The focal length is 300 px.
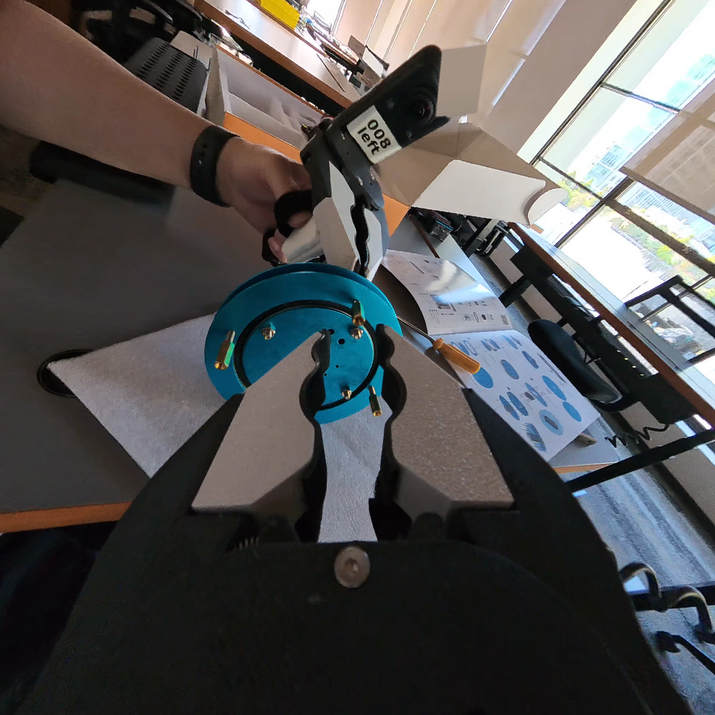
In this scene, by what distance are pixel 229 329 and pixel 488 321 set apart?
50.2 cm

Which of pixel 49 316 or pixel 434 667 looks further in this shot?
pixel 49 316

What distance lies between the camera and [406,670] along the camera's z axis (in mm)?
40

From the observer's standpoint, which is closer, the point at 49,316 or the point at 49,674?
the point at 49,674

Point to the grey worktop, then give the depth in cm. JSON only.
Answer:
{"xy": [97, 270], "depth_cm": 22.8}

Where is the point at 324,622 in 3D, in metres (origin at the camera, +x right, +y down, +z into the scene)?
(-0.005, 0.039, 0.044)

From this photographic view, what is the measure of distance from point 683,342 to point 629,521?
103.8cm

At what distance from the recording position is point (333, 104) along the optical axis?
51.52 inches

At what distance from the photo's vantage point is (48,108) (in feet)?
0.78

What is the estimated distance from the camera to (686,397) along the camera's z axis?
92.7 cm

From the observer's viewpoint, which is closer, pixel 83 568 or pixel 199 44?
pixel 83 568

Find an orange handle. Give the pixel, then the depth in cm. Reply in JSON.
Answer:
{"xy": [458, 358], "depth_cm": 40.6}

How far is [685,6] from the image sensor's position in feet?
9.12

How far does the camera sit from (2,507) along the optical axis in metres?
0.13

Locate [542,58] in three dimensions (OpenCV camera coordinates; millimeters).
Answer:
(2185, -3539, 3553)

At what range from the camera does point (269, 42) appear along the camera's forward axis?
113.2cm

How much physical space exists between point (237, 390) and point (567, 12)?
5556 millimetres

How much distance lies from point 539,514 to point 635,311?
7.429 feet

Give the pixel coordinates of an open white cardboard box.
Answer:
[483, 162]

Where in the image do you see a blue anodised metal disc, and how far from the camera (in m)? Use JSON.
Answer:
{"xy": [270, 294], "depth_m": 0.157}

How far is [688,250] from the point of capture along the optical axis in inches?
102.63

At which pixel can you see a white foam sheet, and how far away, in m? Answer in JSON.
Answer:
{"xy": [155, 394], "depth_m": 0.191}
